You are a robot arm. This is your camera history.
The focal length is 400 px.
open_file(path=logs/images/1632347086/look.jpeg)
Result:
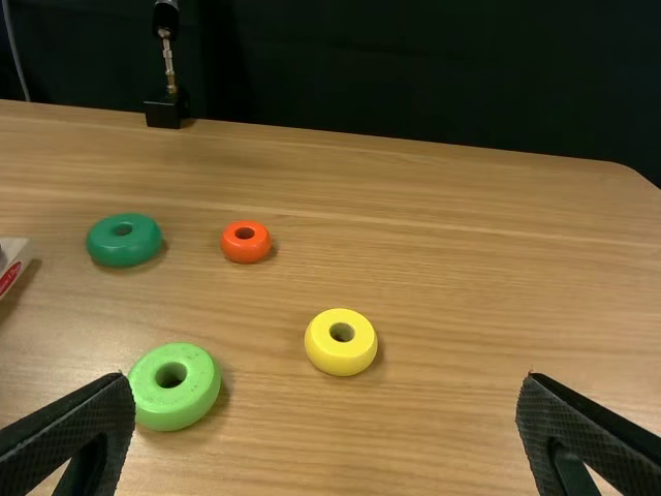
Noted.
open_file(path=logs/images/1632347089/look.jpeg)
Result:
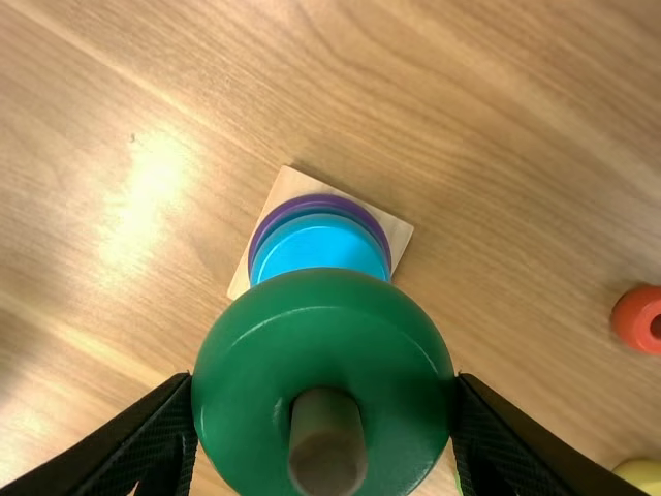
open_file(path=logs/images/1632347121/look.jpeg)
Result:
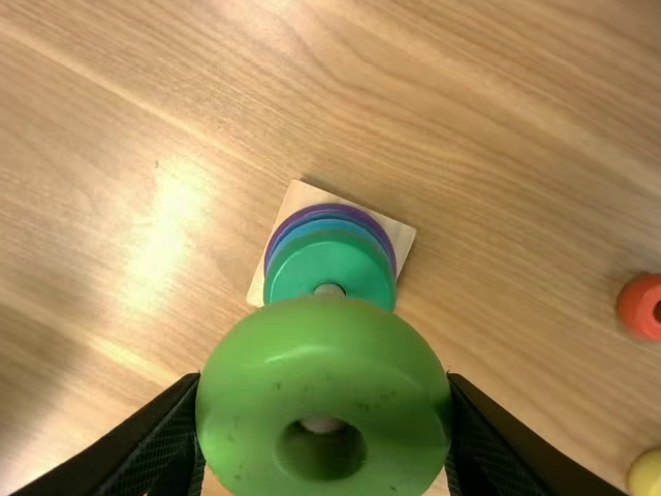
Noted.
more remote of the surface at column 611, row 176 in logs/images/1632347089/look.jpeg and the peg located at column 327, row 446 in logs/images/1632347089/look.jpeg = The surface at column 611, row 176 in logs/images/1632347089/look.jpeg
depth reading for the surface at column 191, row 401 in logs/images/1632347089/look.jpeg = 8.8 centimetres
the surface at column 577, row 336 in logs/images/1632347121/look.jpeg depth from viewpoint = 27.4 centimetres
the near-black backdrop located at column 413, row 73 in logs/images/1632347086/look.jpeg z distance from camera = 63.6 centimetres
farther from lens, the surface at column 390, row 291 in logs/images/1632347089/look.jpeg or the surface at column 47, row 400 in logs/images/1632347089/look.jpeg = The surface at column 47, row 400 in logs/images/1632347089/look.jpeg
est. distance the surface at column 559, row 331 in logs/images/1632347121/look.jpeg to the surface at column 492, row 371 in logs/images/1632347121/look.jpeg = 5.3 centimetres
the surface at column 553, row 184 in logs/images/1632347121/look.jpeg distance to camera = 25.9 centimetres
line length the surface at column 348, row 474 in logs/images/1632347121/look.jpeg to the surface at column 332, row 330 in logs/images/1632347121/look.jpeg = 3.4 centimetres
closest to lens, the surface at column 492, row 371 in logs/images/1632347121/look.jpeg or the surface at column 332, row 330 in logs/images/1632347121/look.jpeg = The surface at column 332, row 330 in logs/images/1632347121/look.jpeg
